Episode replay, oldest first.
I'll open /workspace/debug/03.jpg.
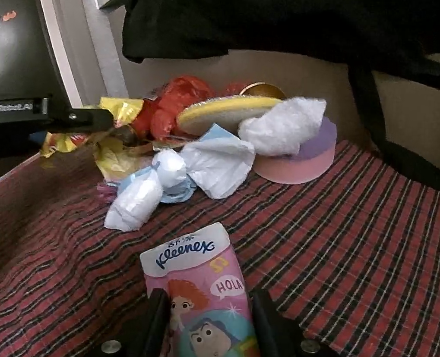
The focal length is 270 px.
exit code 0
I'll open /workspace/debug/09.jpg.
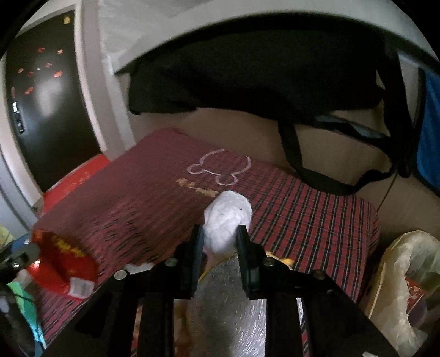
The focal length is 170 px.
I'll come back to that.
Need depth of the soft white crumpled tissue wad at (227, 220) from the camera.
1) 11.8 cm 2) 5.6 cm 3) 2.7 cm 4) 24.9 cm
1)
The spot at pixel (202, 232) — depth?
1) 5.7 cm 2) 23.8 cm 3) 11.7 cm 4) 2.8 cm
3)
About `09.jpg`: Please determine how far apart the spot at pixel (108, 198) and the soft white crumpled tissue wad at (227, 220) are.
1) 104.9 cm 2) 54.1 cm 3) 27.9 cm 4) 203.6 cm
3)
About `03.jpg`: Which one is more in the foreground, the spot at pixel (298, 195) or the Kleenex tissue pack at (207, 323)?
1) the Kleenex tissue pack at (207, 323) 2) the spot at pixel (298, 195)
1)
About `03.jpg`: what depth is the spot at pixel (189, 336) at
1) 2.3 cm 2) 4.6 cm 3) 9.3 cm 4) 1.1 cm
3)
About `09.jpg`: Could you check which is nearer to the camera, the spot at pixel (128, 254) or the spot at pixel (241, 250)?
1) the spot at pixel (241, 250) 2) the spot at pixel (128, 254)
1)
